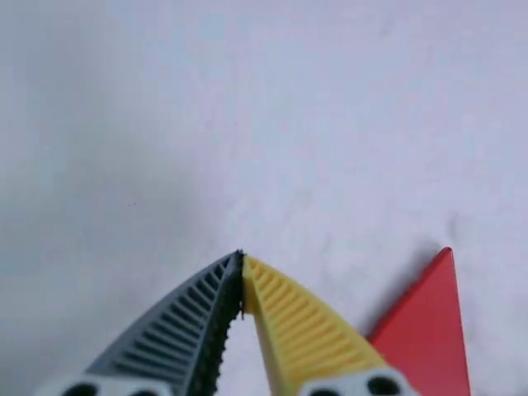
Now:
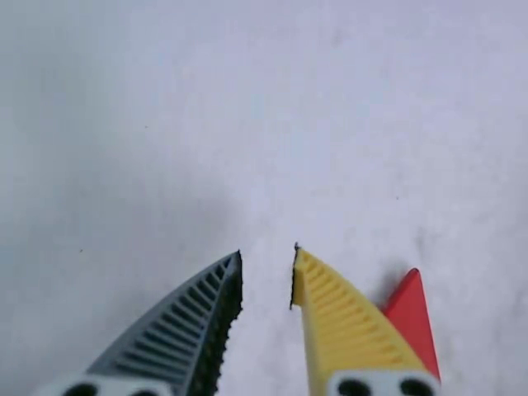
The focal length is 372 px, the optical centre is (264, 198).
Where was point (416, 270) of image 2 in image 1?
[448, 248]
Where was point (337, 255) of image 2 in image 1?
[373, 229]
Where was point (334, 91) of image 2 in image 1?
[381, 71]
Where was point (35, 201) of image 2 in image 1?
[88, 154]
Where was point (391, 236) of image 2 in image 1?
[426, 215]
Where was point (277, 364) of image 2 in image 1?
hidden
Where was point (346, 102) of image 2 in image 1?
[391, 83]
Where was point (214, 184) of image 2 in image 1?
[258, 152]
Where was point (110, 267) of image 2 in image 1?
[157, 221]
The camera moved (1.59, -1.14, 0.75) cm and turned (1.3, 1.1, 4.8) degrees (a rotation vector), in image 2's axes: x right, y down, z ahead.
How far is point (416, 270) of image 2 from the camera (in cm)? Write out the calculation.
In image 1: (448, 248)
Lens distortion: small
With the camera's turn undone = (448, 248) rotated by (-1.3, -1.1, -4.8) degrees = (444, 241)
Parallax in y = 241 − 270 = -29 px
Pixels from centre = 241 − 198 = 43 px
Depth = (focal length × move down − pixels from centre × move ahead) / parallax = (372 × (-1.14) − 43 × 0.75) / (-29) = (-424.08 − 32.25) / (-29) = -456.33 / (-29) = 15.7 cm
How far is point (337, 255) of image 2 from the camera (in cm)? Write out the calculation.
In image 1: (373, 229)
Lens distortion: small
With the camera's turn undone = (373, 229) rotated by (-1.3, -1.1, -4.8) degrees = (368, 228)
Parallax in x = 368 − 337 = 31 px
Pixels from centre = 368 − 264 = 104 px
Depth = (focal length × move right − pixels from centre × move ahead) / parallax = (372 × 1.59 − 104 × 0.75) / 31 = (591.48 − 78) / 31 = 513.48 / 31 = 16.6 cm
